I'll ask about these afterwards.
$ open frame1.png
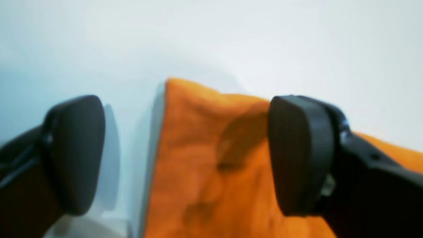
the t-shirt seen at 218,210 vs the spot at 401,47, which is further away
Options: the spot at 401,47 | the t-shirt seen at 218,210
the spot at 401,47
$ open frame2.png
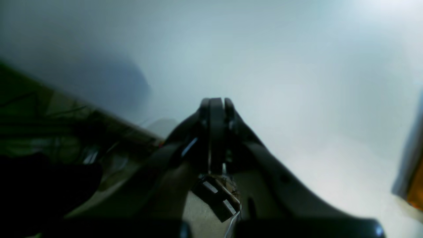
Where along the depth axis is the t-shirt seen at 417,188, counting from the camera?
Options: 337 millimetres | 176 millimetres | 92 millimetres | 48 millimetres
176 millimetres
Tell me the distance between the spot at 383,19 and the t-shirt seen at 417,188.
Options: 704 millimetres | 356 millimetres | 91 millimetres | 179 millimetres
179 millimetres
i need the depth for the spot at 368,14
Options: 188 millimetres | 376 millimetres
188 millimetres
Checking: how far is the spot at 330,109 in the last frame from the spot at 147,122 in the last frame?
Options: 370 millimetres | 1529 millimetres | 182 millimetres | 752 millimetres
182 millimetres
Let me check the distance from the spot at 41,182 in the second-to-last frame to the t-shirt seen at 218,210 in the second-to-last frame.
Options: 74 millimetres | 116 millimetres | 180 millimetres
74 millimetres
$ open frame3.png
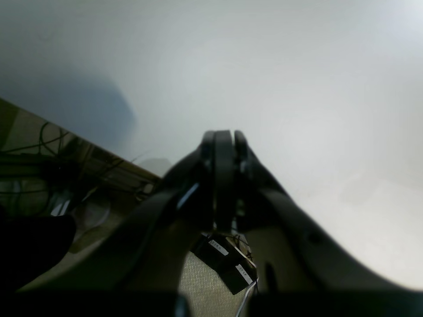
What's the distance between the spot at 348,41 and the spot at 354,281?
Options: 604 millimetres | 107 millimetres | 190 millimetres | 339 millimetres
190 millimetres
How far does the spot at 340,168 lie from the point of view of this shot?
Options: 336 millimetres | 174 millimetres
174 millimetres
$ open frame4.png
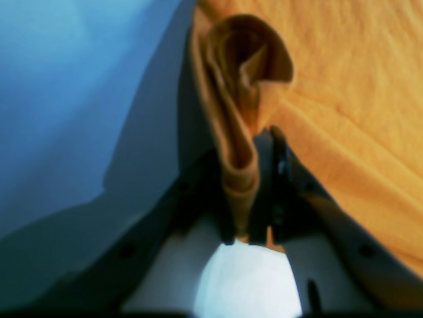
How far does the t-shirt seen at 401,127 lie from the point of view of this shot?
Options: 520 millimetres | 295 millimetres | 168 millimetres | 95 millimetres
168 millimetres
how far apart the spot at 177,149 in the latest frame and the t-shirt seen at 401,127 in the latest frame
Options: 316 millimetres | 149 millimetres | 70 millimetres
149 millimetres
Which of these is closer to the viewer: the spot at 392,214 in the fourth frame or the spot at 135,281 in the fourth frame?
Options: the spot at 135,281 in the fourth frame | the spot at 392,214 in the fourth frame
the spot at 135,281 in the fourth frame
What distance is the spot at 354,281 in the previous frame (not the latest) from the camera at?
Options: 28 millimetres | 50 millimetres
50 millimetres
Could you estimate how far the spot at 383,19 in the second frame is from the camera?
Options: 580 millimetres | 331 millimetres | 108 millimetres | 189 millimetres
189 millimetres
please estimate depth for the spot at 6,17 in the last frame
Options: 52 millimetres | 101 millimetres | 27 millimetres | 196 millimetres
101 millimetres
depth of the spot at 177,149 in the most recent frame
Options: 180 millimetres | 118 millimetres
118 millimetres
